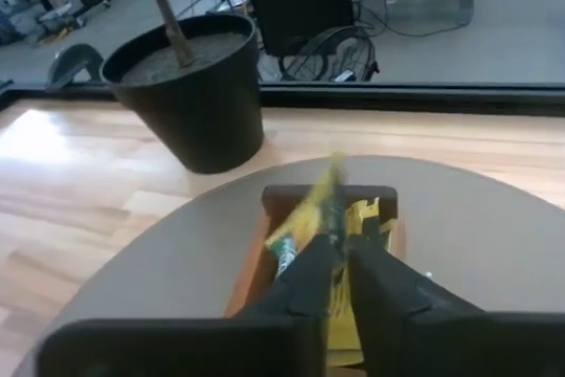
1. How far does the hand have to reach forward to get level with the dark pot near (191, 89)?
5 inches
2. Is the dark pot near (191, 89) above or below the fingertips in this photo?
above
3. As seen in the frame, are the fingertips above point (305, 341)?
yes
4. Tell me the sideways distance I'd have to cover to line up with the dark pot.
3 inches left
